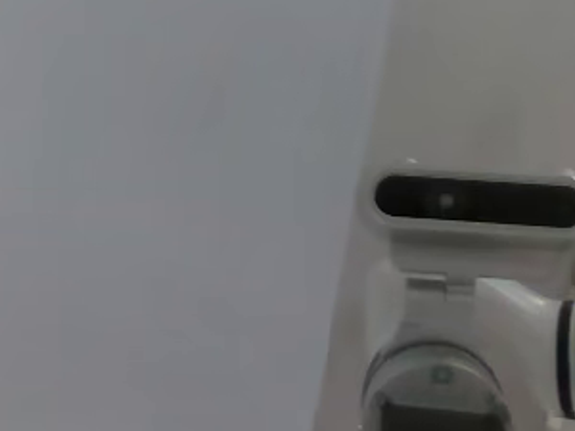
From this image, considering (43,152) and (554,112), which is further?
(554,112)

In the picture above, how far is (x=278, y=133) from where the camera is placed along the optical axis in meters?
0.887

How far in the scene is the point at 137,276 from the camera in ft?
2.874

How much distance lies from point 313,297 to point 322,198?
0.075 meters

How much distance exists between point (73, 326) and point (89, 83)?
0.184 metres

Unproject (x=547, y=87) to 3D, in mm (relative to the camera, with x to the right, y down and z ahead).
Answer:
(404, -201, 1823)

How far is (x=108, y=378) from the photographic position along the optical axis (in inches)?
34.35

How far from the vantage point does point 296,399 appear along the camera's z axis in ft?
2.878

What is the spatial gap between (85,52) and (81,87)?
0.027 metres

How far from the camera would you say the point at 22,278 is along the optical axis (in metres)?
0.874

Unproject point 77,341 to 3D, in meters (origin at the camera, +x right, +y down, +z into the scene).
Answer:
(-0.156, 0.094, 0.873)

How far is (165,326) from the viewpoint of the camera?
0.875 meters

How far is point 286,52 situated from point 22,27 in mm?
204

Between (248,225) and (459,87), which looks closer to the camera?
(248,225)

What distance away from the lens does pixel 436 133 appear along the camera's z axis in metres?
1.800

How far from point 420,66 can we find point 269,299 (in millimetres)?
1012

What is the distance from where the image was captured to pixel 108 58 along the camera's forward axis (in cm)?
88.5

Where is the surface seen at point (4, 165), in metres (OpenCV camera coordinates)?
(-0.214, -0.038, 0.879)

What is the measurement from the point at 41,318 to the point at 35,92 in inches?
6.74

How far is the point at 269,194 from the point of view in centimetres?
88.4
